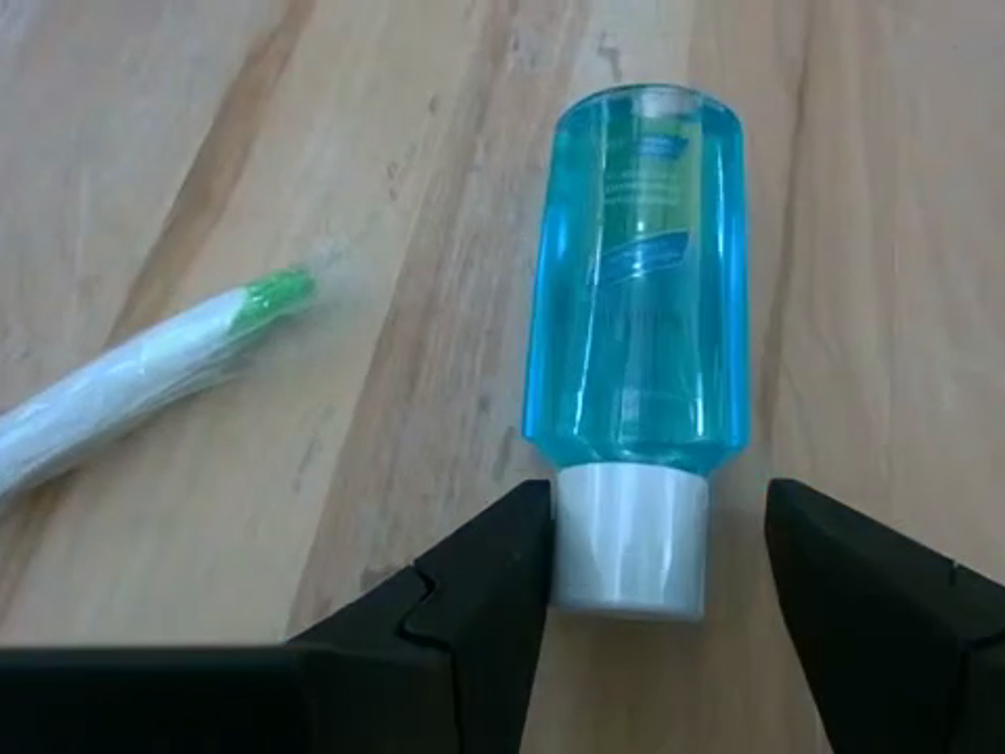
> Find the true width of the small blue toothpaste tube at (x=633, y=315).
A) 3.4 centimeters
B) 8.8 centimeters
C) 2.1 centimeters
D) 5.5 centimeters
A) 3.4 centimeters
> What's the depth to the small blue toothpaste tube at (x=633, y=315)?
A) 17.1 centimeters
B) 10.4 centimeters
B) 10.4 centimeters
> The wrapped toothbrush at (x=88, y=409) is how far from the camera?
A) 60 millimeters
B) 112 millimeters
B) 112 millimeters
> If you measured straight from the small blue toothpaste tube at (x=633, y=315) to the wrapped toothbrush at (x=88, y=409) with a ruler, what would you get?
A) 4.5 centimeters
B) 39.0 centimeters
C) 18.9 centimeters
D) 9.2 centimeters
D) 9.2 centimeters
